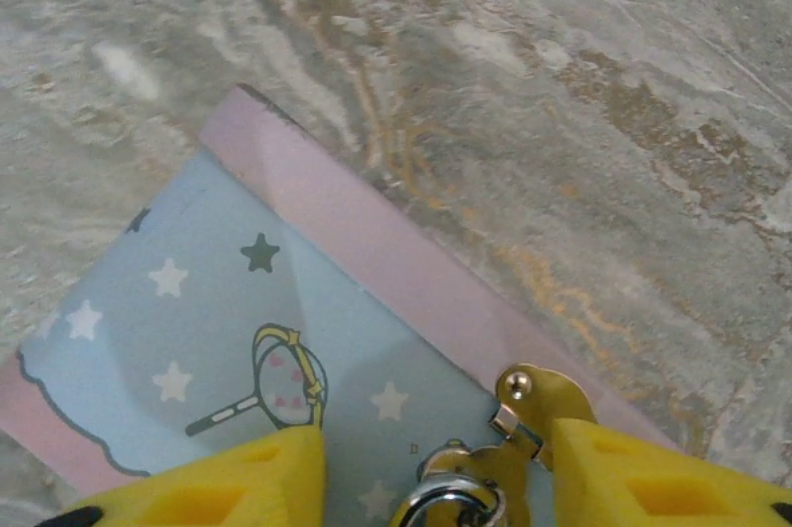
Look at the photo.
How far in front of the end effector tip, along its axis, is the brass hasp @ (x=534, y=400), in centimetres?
8.7
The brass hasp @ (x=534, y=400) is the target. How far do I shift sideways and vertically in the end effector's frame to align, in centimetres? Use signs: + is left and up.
[-3.9, -6.6]
